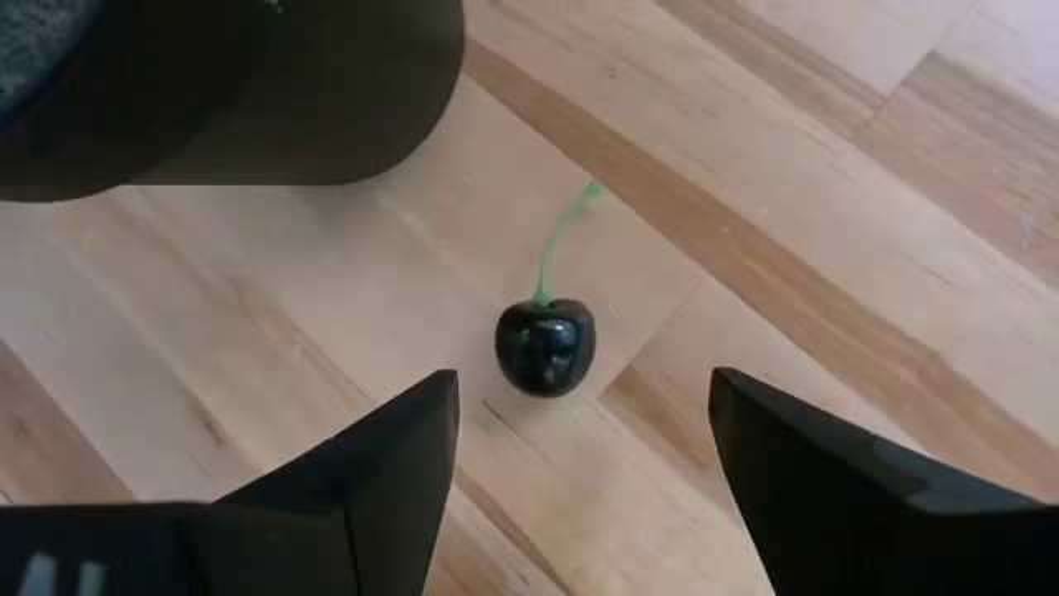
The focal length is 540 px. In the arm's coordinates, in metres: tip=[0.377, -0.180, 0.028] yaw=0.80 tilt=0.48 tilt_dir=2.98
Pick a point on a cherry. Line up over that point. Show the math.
Cherry: at (543, 345)
Going straight down, the gripper lands at: (617, 372)
Error right in the image ≈ -0.014 m
Error up in the image ≈ 0.009 m
Image right, in the arm's axes = (cos(yaw), sin(yaw)) = (cos(0.80), sin(0.80)) = (0.697, 0.717)
Image up, in the arm's axes = (-sin(yaw), cos(yaw)) = (-0.717, 0.697)
Move = error right · image right + error up · image up = -0.014 · (0.697, 0.717) + 0.009 · (-0.717, 0.697) = (-0.016, -0.004) m
Goal = tip + move = (0.377, -0.180) + (-0.016, -0.004) = (0.361, -0.184) m
Distance to move = √((-0.016)² + (-0.004)²) = 0.016 m
Lined up before the move (within 0.02 m)? 0.016 < 0.02, so yes
